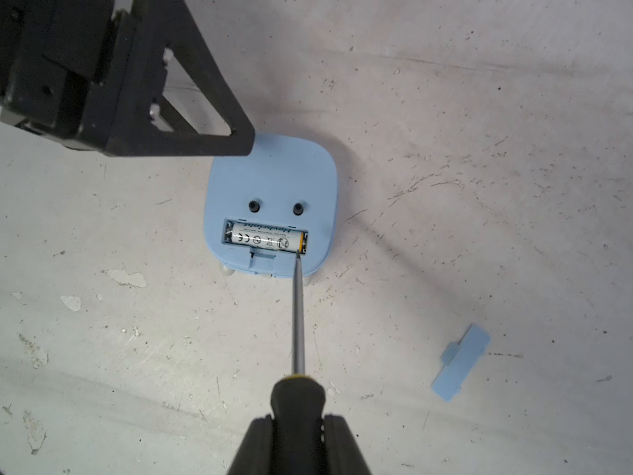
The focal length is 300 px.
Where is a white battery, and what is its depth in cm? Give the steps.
Position in the image: (257, 235)
Edge pixels: (225, 230), (306, 243)
Span in pixels = √((306 − 225)² + (243 − 230)²) = 82 px
Physical span ≈ 5.5 cm
Depth = focal length × physical span ÷ span in pixels = 300 × 5.5 ÷ 82 = 20.1 cm
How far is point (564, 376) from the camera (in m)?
0.229
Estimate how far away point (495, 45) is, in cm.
24.8
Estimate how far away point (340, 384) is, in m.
0.232
